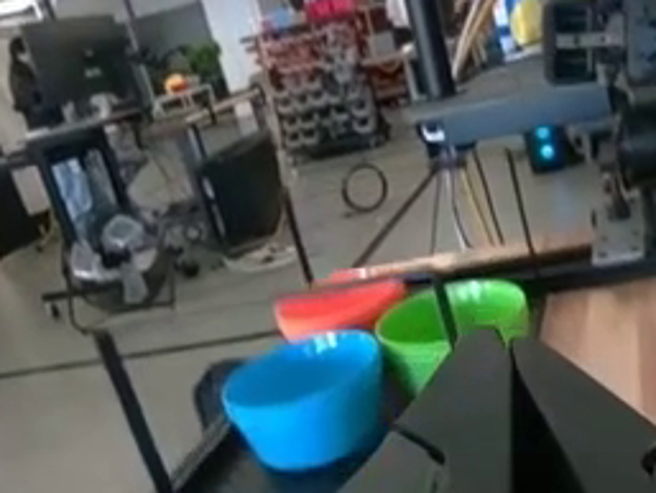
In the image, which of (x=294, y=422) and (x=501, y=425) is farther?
(x=294, y=422)

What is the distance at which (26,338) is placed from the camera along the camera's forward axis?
12.714 feet

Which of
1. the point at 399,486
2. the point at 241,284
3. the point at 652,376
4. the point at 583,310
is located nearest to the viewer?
the point at 399,486

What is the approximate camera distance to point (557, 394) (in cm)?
8.4

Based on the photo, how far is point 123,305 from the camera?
12.802ft

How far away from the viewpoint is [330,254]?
3.475m

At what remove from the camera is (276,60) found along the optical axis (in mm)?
4366

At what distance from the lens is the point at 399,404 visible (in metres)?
0.562

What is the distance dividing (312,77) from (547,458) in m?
4.378

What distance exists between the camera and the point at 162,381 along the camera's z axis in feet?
9.742

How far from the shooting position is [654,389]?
1.559 ft

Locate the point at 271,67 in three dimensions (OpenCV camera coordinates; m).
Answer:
(-0.280, -0.934, 4.378)

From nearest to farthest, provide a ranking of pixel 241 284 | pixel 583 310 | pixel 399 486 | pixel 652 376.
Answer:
1. pixel 399 486
2. pixel 652 376
3. pixel 583 310
4. pixel 241 284

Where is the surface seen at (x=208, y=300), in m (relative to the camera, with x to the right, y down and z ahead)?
(-0.491, 0.224, 3.594)

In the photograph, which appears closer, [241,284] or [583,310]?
[583,310]

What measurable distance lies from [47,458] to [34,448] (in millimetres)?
132

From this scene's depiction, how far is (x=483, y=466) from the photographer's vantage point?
0.069 m

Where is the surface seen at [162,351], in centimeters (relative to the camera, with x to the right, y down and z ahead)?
(-61.0, 39.3, 323.7)

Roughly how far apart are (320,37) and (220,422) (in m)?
3.875

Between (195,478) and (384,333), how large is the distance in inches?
6.32

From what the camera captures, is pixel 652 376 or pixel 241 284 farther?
pixel 241 284

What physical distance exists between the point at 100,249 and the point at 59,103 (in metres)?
0.681
